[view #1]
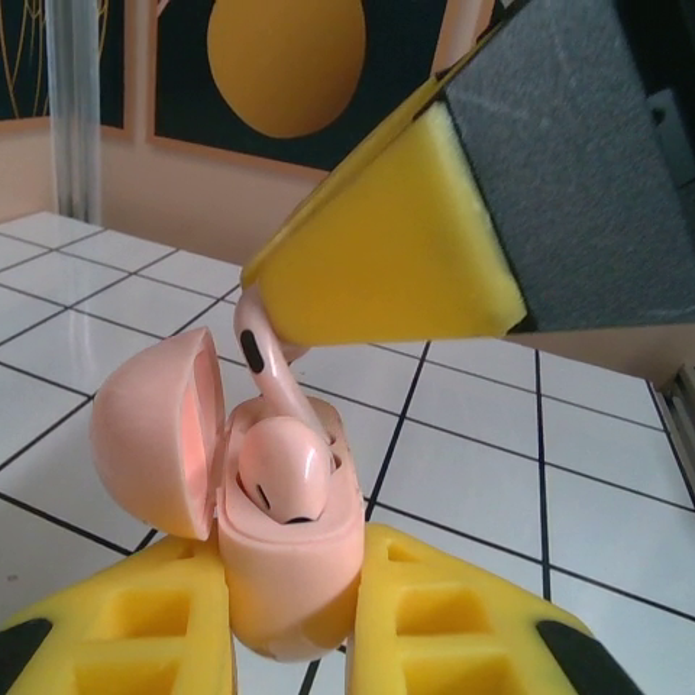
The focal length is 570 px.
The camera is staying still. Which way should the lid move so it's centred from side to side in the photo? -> right
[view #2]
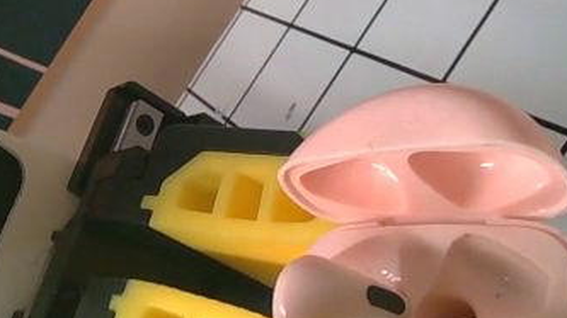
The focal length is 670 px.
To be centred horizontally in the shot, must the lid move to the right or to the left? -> left
